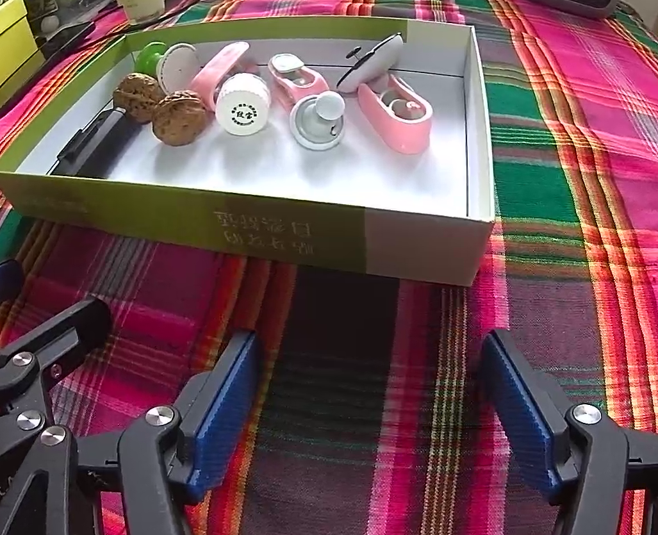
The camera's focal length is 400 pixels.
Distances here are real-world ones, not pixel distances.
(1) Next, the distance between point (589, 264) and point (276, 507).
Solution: 14.2 centimetres
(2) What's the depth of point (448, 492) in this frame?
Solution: 9.8 centimetres
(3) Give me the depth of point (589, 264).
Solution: 13.3 centimetres
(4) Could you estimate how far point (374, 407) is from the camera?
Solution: 11.5 centimetres
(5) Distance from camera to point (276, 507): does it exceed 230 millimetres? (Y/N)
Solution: N
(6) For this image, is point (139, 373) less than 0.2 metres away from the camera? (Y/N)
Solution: Y
